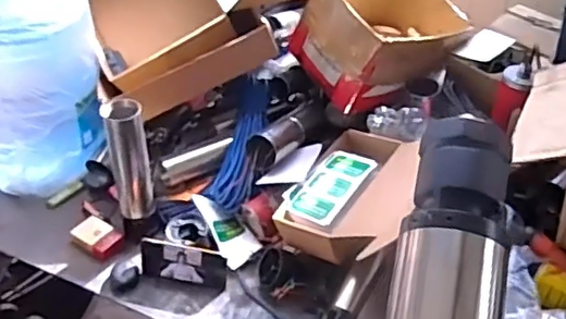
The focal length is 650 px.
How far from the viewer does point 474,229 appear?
0.358m

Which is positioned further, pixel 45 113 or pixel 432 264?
pixel 45 113

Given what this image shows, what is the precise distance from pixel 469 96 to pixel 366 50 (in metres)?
0.288

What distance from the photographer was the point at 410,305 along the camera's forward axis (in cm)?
34.8

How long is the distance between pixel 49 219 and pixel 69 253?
9.5 cm

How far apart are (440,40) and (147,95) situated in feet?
2.088

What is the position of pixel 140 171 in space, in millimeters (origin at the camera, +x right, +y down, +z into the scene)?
(-263, 20, 1255)

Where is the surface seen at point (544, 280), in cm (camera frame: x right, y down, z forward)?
(41.1, 18.8, 99.6)

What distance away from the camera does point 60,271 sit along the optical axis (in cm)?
128.4

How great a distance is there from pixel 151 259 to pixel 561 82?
819mm

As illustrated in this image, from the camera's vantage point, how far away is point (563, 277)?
3.261ft

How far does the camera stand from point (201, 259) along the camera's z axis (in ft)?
4.022

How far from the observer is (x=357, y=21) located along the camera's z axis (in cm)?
127.1

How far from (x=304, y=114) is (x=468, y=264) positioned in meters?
1.089

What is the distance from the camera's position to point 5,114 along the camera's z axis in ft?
4.239

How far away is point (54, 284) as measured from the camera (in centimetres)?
196.4

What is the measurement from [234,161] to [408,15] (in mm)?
615

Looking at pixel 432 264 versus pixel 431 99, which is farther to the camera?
pixel 431 99

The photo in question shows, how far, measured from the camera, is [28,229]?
1.352 metres

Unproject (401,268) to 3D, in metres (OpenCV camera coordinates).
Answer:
(0.067, 0.061, 0.366)
